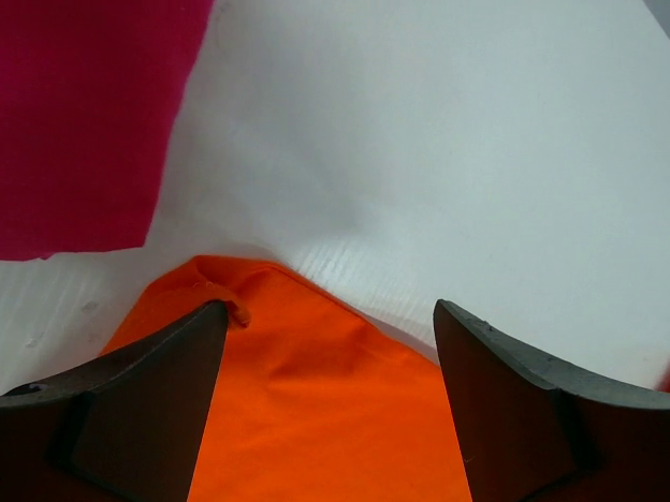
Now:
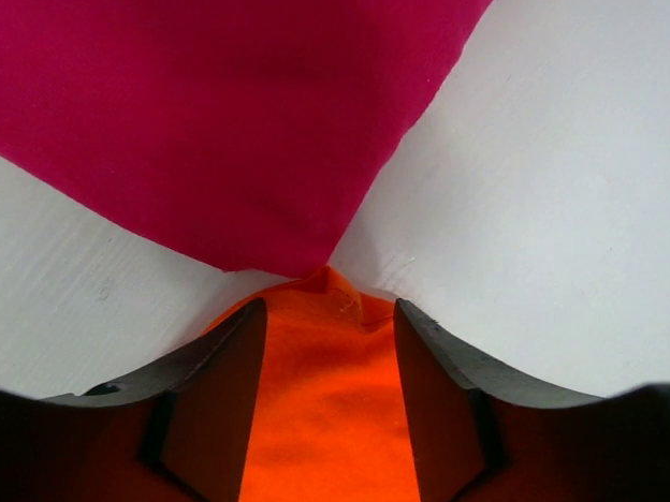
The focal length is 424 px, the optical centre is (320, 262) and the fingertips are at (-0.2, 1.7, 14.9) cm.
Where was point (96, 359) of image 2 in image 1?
out of view
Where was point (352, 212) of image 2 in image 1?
[157, 180]
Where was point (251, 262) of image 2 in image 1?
[63, 245]
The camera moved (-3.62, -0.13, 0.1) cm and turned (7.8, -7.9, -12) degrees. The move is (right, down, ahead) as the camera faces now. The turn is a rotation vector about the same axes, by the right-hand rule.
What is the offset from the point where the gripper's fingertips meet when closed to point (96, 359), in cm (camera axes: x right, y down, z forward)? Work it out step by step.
Same point in image 1: out of view, so can't triangulate
Estimated depth ≈ 16.7 cm
Right of the camera = (x - centre x) · depth / focal length = (96 - 320) · 16.7 / 424 = -8.8 cm
Down from the camera = (y - centre y) · depth / focal length = (359 - 262) · 16.7 / 424 = 3.8 cm
From the fingertips = (right, down, depth) - fingertips = (-8.8, 3.8, 16.7) - (-0.2, 1.7, 14.9) = (-8.6, 2.1, 1.8) cm
Between the fingers? no
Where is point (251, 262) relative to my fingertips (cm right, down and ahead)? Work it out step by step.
Same point in image 1: (63, 245)
Lens distortion: small
Corrected for the turn = (63, 245) rotated by (-7.8, 7.9, 12) degrees = (140, 258)
Disparity in x = 140 - 251 = -111 px
Pixels from centre = 140 - 320 = -180 px
Depth = (focal length · move right - pixels from centre · move ahead) / disparity = (424 · (-3.62) - (-180) · 0.1) / (-111) = (-1534.88 - (-18)) / (-111) = -1516.88 / (-111) = 13.7 cm
Right of the camera = (x - centre x) · depth / focal length = (251 - 320) · 13.7 / 424 = -2.2 cm
Down from the camera = (y - centre y) · depth / focal length = (262 - 262) · 13.7 / 424 = 0.0 cm
From the fingertips = (right, down, depth) - fingertips = (-2.2, 0.0, 13.7) - (-0.2, 1.7, 14.9) = (-2.0, -1.7, -1.2) cm
Between the fingers? no
